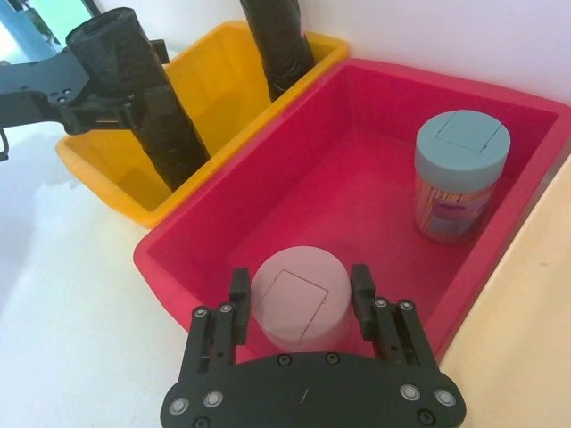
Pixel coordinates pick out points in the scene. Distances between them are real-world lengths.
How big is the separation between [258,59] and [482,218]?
287mm

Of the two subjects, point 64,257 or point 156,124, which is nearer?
point 156,124

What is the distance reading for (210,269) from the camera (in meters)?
0.277

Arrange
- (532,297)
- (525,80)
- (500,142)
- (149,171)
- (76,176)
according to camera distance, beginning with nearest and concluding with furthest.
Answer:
1. (500,142)
2. (532,297)
3. (525,80)
4. (76,176)
5. (149,171)

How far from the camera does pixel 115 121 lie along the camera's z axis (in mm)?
238

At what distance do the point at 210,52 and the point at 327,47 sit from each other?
14.6 cm

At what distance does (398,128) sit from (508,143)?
12.6 centimetres

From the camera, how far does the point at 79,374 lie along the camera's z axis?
0.886 feet

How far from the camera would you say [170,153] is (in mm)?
281

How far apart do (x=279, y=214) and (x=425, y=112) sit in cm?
14.4

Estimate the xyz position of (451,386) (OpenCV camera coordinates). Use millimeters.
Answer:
(49, 52, 104)

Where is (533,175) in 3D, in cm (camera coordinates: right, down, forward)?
(13.3, -2.1, 18.8)

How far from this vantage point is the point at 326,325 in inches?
6.24

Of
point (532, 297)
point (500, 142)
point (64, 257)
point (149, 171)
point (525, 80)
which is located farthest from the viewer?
point (149, 171)

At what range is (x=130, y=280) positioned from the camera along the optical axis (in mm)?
305

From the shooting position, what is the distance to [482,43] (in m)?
0.243

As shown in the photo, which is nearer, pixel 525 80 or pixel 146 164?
pixel 525 80

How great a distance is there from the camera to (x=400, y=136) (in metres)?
0.311

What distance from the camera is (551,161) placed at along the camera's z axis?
0.628ft

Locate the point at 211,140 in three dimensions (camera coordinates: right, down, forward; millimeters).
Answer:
(-86, -83, 395)

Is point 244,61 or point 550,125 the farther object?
point 244,61

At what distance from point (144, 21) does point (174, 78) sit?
266 mm

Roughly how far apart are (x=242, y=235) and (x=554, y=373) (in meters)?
0.222
